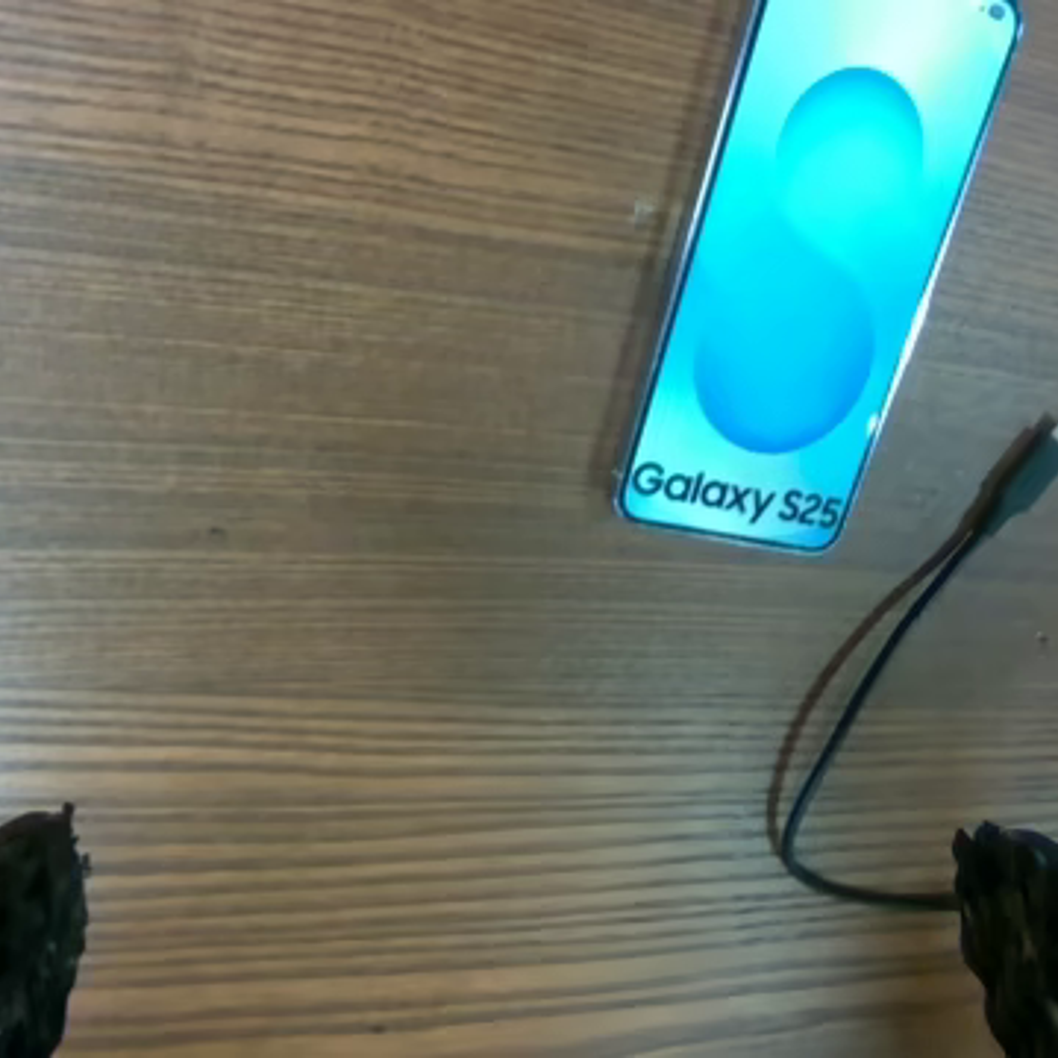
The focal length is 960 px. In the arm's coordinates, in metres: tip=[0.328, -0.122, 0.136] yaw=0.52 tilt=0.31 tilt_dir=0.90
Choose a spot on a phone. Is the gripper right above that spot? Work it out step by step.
Phone: pixel (871, 74)
Going straight down, the gripper lands at: (360, 470)
Gap right in the picture ≈ 0.123 m
Gap up in the picture ≈ 0.091 m
Picture right, in the arm's axes = (cos(yaw), sin(yaw)) = (cos(0.52), sin(0.52)) = (0.868, 0.497)
Picture up, in the arm's axes = (-sin(yaw), cos(yaw)) = (-0.497, 0.868)
Move = gap right × picture right + gap up × picture up = 0.123 × (0.868, 0.497) + 0.091 × (-0.497, 0.868) = (0.062, 0.140) m
Target = tip + move = (0.328, -0.122) + (0.062, 0.140) = (0.390, 0.018) m
Distance to move = √(0.062² + 0.140²) = 0.153 m
Lined up (within 0.02 m)? 0.153 ≥ 0.02, so no
